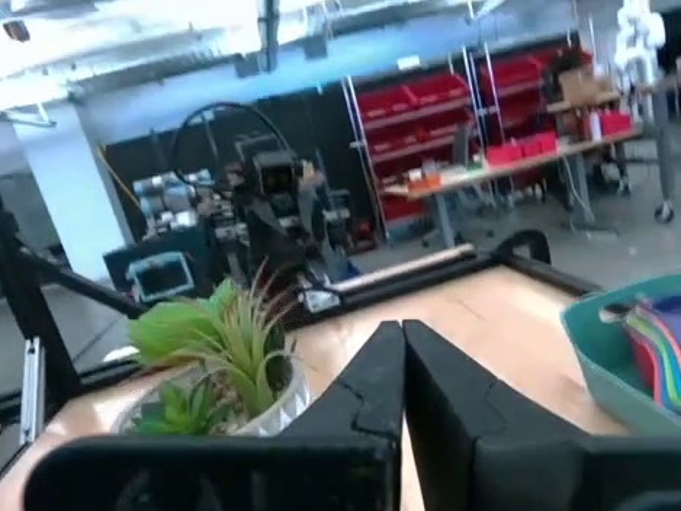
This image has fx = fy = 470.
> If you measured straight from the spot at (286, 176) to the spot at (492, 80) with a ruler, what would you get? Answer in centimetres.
Roughly 344.2 cm in a straight line.
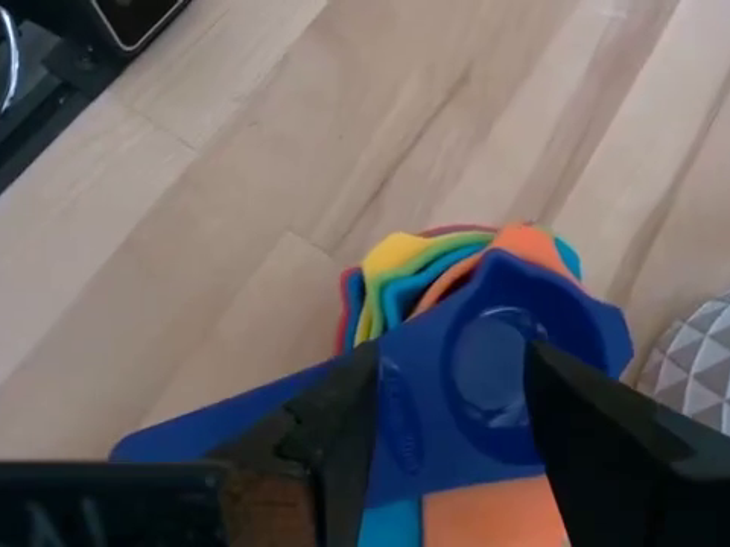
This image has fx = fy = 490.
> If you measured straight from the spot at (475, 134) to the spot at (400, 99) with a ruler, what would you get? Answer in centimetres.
Roughly 3.8 cm in a straight line.
